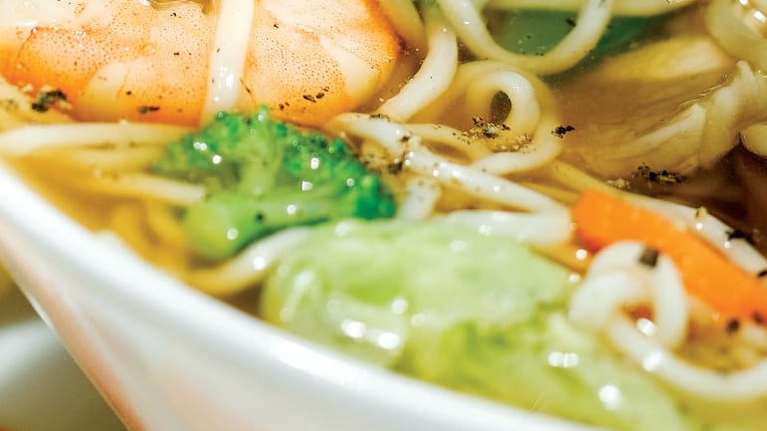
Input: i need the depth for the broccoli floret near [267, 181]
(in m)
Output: 0.317 metres.
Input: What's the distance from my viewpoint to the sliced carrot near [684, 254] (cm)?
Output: 31.2 centimetres.
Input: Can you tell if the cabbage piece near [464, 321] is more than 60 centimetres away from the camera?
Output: No.
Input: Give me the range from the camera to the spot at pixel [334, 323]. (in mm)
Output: 293 millimetres.
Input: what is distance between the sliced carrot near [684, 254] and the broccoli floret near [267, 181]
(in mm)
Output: 49 millimetres.
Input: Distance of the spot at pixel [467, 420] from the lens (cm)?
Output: 26.5 centimetres.
